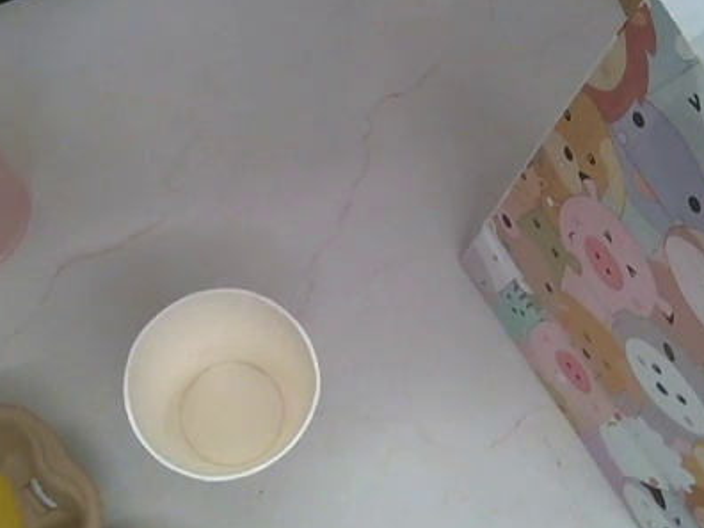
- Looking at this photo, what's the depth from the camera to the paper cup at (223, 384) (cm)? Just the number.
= 42.1
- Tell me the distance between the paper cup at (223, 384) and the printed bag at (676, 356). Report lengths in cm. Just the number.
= 25.2
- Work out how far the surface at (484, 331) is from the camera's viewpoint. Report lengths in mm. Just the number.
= 459
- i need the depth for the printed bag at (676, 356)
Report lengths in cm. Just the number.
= 29.3
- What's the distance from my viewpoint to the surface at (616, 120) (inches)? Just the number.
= 10.2
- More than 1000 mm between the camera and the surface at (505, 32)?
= No
